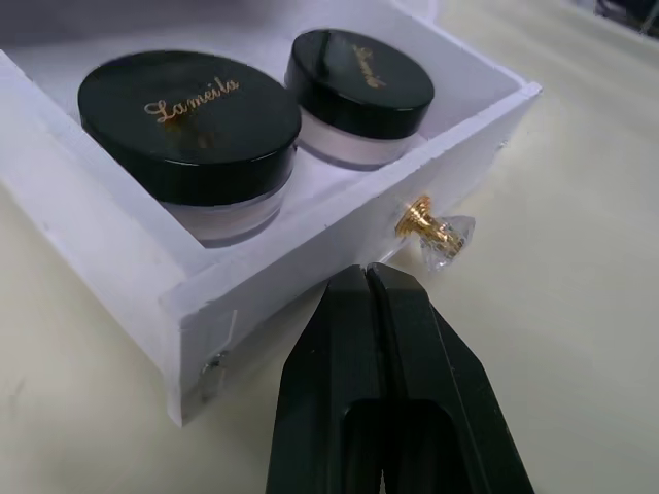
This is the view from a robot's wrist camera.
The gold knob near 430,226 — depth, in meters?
about 0.108 meters
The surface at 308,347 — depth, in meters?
about 0.069 meters
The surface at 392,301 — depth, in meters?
about 0.072 meters
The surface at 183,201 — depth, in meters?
about 0.090 meters
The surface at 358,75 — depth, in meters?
about 0.132 meters
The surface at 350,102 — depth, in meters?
about 0.122 meters
